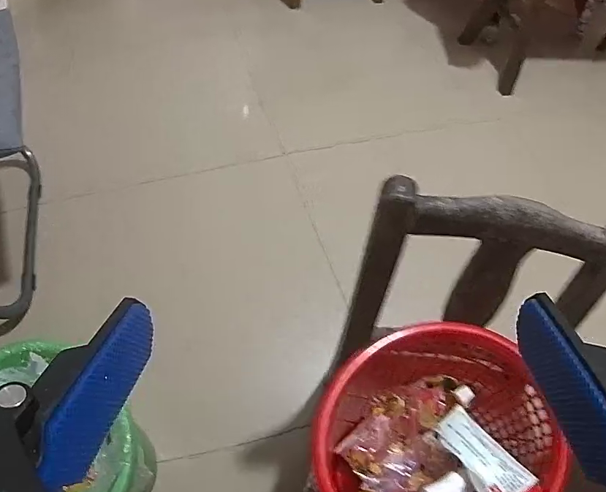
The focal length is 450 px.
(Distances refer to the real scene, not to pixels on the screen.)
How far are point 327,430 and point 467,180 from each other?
876 mm

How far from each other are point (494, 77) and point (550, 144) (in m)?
0.32

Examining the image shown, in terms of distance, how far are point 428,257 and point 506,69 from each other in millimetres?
742

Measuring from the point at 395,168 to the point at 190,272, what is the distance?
534 mm

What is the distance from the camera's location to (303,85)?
120.1 centimetres

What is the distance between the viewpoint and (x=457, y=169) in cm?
106.2

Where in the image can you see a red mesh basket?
(335, 407)

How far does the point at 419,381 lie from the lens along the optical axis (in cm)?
40.3

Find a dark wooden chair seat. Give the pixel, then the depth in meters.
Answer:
[481, 275], 0.401 meters

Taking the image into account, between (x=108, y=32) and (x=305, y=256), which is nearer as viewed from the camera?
(x=305, y=256)

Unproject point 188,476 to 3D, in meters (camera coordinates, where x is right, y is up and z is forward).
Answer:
(-0.191, -0.383, 0.658)

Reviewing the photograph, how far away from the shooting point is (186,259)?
2.886ft

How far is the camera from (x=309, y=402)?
74.3cm

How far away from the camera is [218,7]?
1427mm

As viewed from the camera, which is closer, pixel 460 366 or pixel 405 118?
pixel 460 366

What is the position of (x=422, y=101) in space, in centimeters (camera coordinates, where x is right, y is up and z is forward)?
(34.0, 40.6, 119.9)

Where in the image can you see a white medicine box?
(488,462)

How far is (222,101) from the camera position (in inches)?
45.08

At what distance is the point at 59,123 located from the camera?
1.07 metres

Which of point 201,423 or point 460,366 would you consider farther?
point 201,423
